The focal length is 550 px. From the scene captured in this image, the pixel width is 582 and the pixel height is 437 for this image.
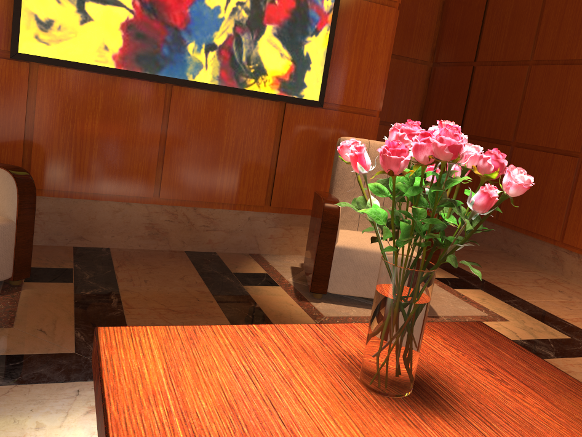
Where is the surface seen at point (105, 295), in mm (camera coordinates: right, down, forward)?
(-964, 400, 2850)

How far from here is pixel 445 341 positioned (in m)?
1.55

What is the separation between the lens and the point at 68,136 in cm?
334

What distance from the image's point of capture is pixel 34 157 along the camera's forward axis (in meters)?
3.30

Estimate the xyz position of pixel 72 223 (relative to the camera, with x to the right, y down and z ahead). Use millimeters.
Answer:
(-1407, 29, 3514)

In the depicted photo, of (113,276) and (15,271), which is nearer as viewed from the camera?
(15,271)

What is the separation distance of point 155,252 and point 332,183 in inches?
50.7

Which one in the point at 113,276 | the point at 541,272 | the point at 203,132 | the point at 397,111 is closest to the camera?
the point at 113,276

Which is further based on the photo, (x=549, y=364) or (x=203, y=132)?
(x=203, y=132)

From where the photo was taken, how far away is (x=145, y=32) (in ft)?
10.8

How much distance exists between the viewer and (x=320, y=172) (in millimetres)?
4038

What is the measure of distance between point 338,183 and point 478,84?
316 centimetres

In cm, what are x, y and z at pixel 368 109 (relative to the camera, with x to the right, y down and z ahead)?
(59, -82, 408)

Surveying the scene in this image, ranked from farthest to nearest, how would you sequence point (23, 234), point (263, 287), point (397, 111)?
point (397, 111) > point (263, 287) > point (23, 234)

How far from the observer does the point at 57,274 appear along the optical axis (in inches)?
120

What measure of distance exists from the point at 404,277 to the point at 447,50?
19.5 ft

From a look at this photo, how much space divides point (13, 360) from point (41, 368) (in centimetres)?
12

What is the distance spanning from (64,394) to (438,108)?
560cm

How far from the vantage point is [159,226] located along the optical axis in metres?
3.73

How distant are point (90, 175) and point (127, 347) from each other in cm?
247

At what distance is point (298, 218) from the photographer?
410 cm

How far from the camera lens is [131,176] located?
354 cm
